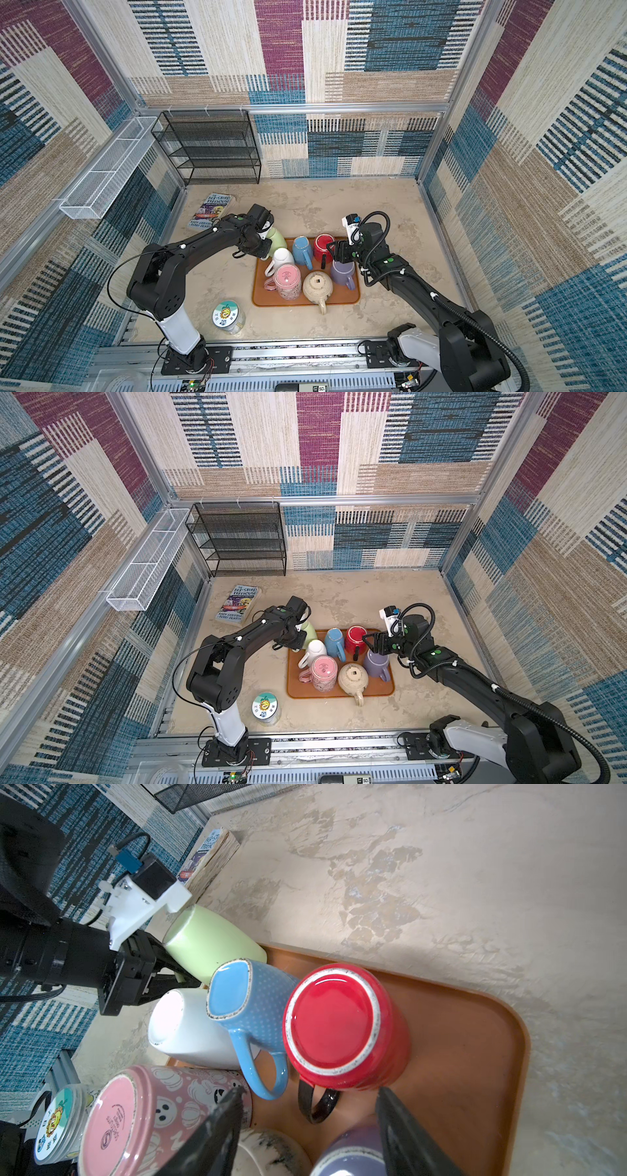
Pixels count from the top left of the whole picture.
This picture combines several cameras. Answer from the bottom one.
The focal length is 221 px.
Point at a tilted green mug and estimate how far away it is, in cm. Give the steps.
Position in the image: (209, 943)
Edge pixels: (193, 976), (233, 925)
Apparent size = sqrt((233 - 193)^2 + (976 - 925)^2) = 65 px
Real size ≈ 7.4 cm
Depth = focal length * real size / apparent size = 221 * 7.4 / 65 = 25.2 cm
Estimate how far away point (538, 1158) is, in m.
0.14
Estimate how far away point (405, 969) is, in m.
0.23
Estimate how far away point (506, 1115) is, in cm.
15.2
